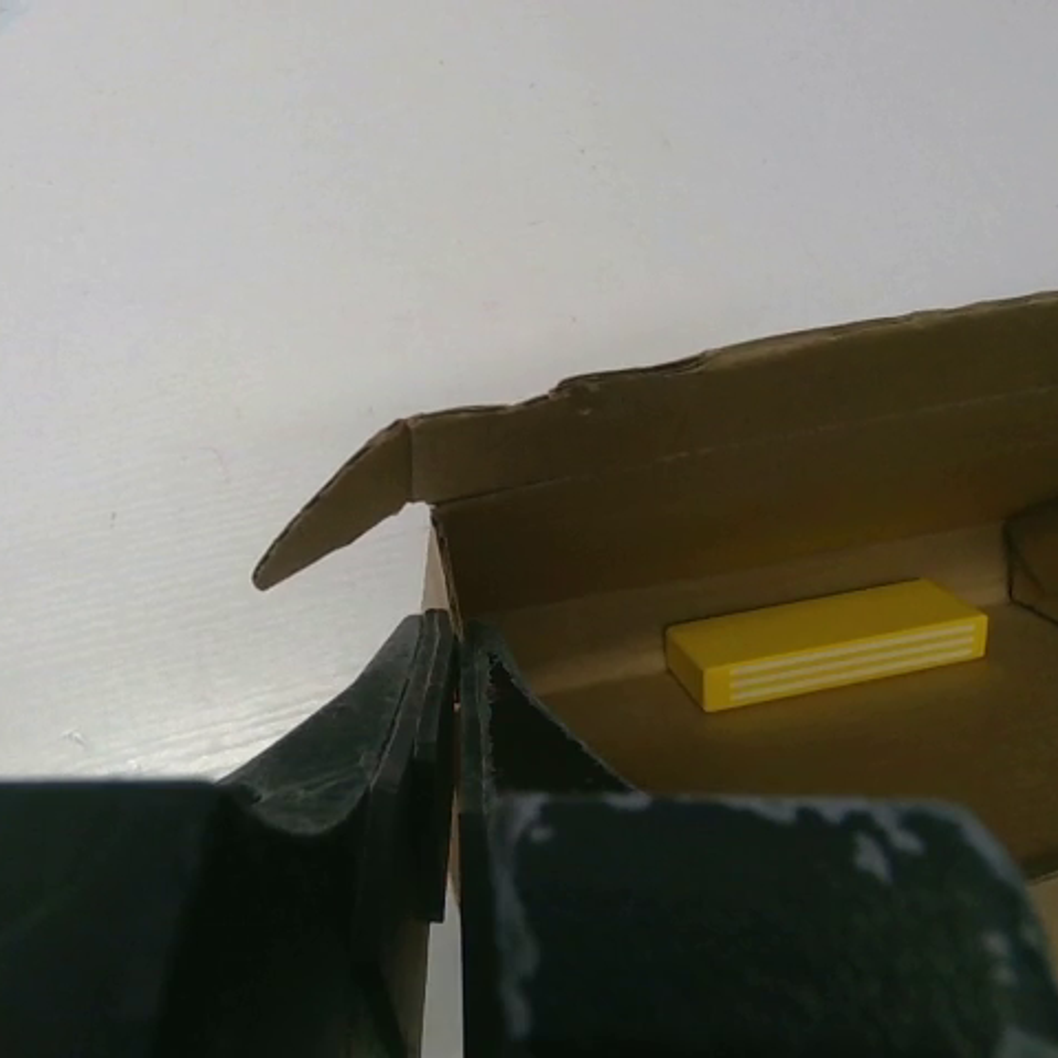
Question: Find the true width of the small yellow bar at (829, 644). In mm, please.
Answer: 25 mm

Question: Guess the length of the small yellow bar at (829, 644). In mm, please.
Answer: 87 mm

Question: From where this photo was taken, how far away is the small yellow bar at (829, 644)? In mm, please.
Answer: 232 mm

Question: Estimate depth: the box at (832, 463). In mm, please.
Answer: 178 mm

